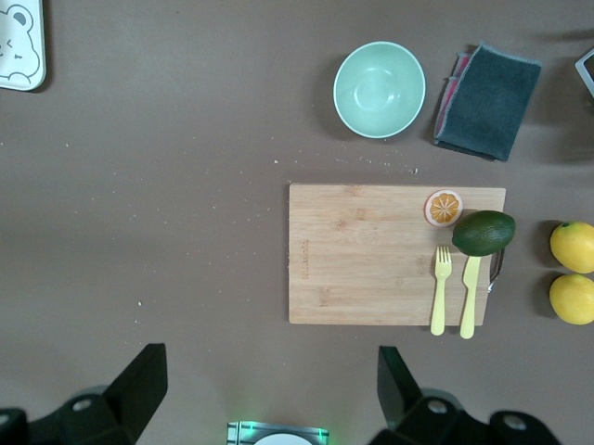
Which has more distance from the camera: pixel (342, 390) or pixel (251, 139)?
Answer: pixel (342, 390)
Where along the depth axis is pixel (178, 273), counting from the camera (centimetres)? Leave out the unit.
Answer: 60.2
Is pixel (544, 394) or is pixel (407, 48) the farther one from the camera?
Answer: pixel (544, 394)
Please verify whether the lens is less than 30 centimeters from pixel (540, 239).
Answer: No.
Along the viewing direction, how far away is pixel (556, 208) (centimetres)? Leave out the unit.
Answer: 55.9
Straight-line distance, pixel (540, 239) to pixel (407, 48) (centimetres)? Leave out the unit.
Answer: 36.7
